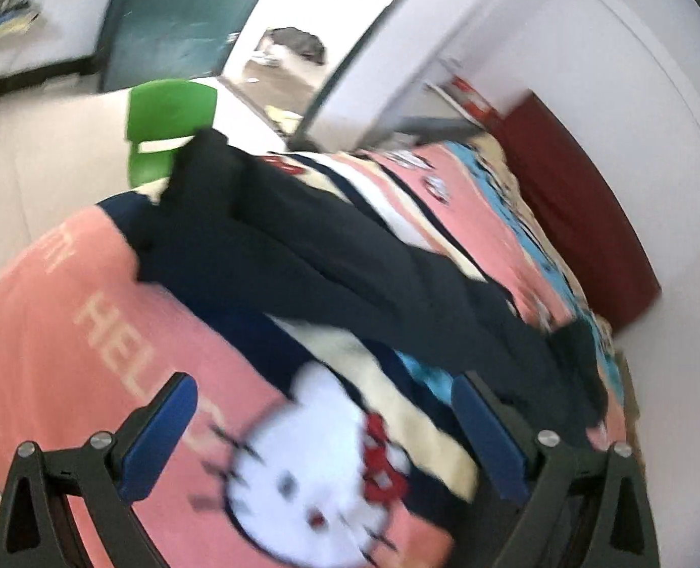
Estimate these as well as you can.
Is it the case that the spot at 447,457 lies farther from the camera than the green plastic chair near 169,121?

no

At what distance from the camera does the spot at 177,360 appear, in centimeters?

14.2 centimeters

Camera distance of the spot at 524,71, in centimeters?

124.3 centimeters

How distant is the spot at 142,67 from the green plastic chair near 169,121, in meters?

0.936 meters

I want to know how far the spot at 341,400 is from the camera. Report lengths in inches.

7.9 inches

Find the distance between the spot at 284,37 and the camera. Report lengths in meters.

1.750 meters

